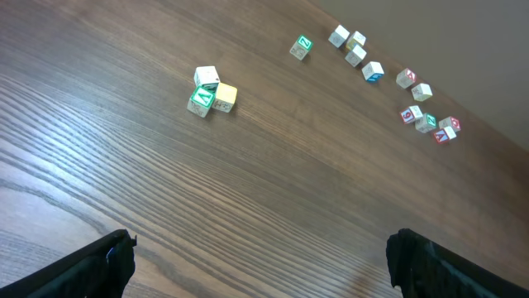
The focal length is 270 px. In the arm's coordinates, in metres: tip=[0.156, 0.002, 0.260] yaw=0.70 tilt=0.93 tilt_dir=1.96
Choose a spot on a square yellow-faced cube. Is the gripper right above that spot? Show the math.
Square yellow-faced cube: at (226, 91)
Going straight down, the gripper lands at: (178, 259)
Error right in the image ~ 0.038 m
Error up in the image ~ 0.240 m
Image right, in the arm's axes = (cos(yaw), sin(yaw)) = (cos(0.70), sin(0.70)) = (0.765, 0.644)
Image up, in the arm's axes = (-sin(yaw), cos(yaw)) = (-0.644, 0.765)
Move = error right * image right + error up * image up = 0.038 * (0.765, 0.644) + 0.240 * (-0.644, 0.765) = (-0.125, 0.208) m
Goal = tip + move = (0.156, 0.002) + (-0.125, 0.208) = (0.031, 0.210) m
Distance to move = sqrt((-0.125)**2 + 0.208**2) = 0.243 m
Lined up (within 0.02 m)? 0.243 >= 0.02, so no
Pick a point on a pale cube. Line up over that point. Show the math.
Pale cube: at (202, 98)
Going straight down, the gripper lands at: (178, 259)
Error right in the image ~ 0.003 m
Error up in the image ~ 0.218 m
Image right, in the arm's axes = (cos(yaw), sin(yaw)) = (cos(0.70), sin(0.70)) = (0.765, 0.644)
Image up, in the arm's axes = (-sin(yaw), cos(yaw)) = (-0.644, 0.765)
Move = error right * image right + error up * image up = 0.003 * (0.765, 0.644) + 0.218 * (-0.644, 0.765) = (-0.138, 0.169) m
Goal = tip + move = (0.156, 0.002) + (-0.138, 0.169) = (0.018, 0.171) m
Distance to move = sqrt((-0.138)**2 + 0.169**2) = 0.218 m
Lined up already (within 0.02 m)? 0.218 >= 0.02, so no
